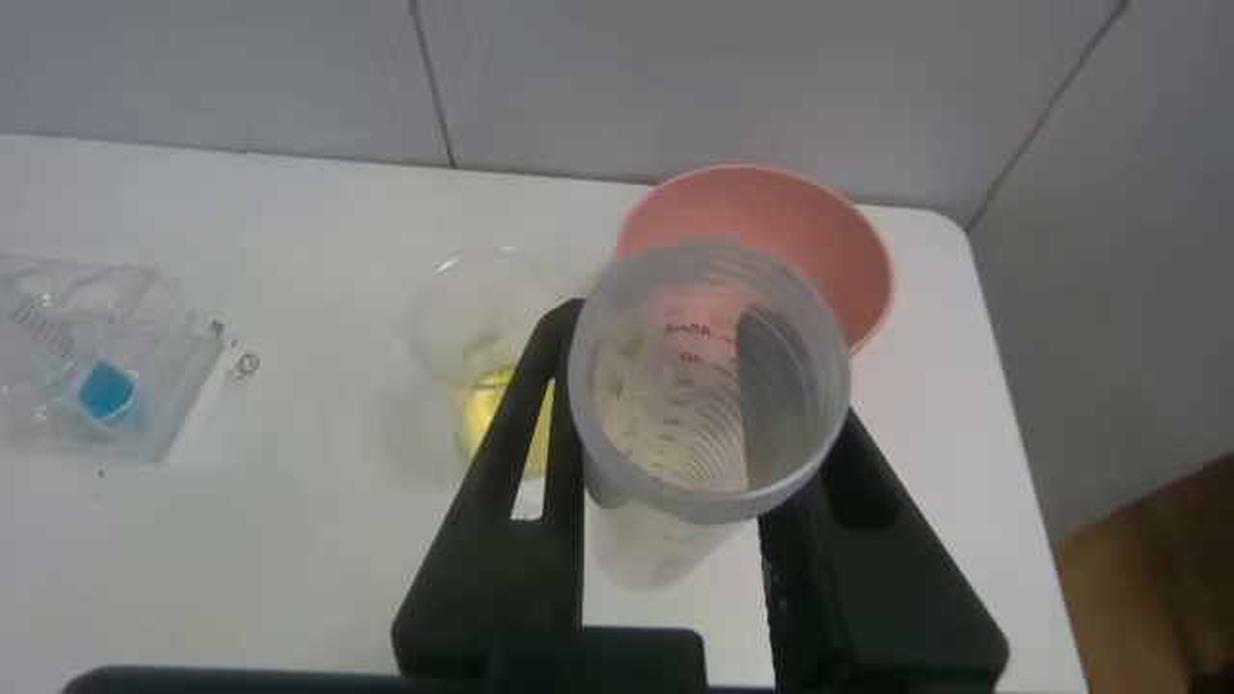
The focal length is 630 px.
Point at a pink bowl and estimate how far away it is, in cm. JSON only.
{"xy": [756, 205], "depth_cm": 38.8}
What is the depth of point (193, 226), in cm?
45.0
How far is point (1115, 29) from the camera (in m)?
0.34
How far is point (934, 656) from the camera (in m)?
0.06
